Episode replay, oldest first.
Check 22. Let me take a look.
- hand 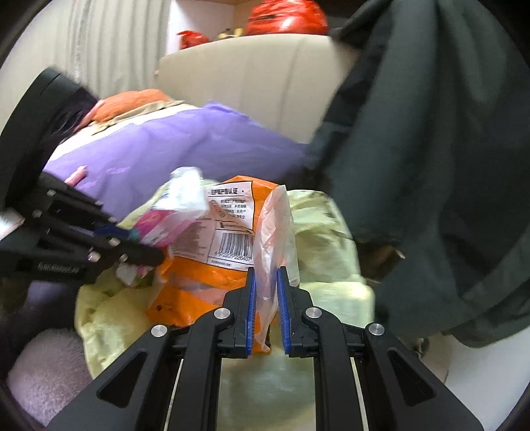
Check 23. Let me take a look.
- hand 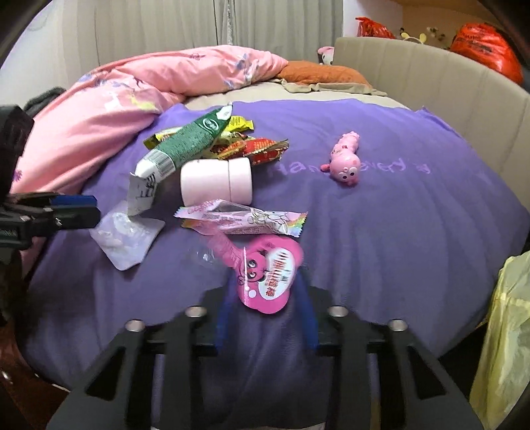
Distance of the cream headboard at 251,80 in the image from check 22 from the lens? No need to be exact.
563 mm
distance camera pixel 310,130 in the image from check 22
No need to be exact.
502 mm
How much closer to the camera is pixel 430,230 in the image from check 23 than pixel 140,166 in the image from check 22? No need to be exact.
182 mm
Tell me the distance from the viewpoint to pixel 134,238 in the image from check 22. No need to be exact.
129 mm
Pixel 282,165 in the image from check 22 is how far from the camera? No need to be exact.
398 mm
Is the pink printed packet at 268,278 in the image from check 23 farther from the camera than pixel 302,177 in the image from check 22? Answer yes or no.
no
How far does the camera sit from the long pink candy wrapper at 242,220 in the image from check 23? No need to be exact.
160 mm
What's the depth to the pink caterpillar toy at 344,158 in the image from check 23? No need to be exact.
214 mm
